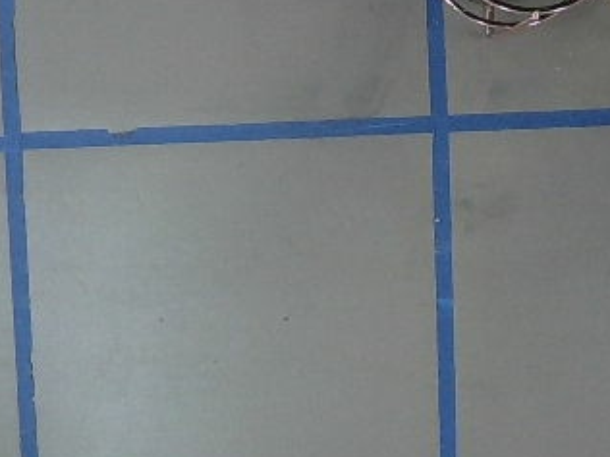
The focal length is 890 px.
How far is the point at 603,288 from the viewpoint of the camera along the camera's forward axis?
511 mm

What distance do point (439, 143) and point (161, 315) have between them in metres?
0.19

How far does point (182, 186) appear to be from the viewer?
0.52 metres

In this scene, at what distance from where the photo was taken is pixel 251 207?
516 millimetres

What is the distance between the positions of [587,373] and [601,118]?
0.15m

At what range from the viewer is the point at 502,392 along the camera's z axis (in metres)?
0.52

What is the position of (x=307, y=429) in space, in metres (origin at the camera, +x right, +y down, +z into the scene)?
(0.002, 0.117, 0.531)

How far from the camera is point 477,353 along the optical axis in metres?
0.52

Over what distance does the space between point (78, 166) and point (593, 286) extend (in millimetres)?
305

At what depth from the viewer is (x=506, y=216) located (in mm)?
509

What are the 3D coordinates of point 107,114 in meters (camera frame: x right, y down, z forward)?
(-0.112, -0.065, 0.514)

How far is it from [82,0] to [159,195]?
0.12m

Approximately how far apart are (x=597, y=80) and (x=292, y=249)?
0.20 meters

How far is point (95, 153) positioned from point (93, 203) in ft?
0.10

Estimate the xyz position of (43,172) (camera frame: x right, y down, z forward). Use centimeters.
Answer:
(-14.9, -3.2, 52.0)

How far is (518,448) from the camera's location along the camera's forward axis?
0.53 meters

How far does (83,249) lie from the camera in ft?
1.72

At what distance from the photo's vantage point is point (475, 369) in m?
0.52
